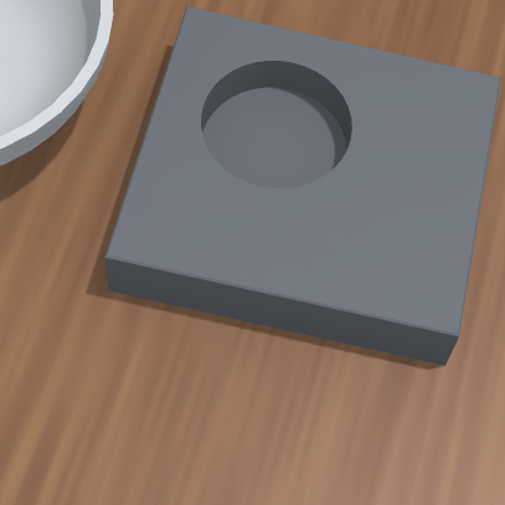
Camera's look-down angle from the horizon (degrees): 63
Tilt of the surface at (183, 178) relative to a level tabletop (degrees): 0
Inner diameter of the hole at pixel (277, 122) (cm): 3.8
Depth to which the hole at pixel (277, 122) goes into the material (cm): 1.2
